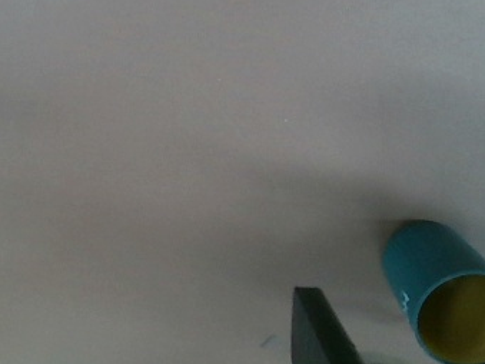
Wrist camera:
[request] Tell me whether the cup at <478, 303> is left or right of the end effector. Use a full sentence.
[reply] With respect to the fingers, the cup at <478, 303> is located on the right.
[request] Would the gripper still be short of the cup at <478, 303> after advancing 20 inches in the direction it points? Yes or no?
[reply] No
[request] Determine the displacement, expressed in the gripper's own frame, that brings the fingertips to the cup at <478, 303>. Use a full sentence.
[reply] The fingertips will meet the cup at <478, 303> after a gripper-frame move of 10.8 inches to the right, 5.0 inches down and 11.3 inches forward.
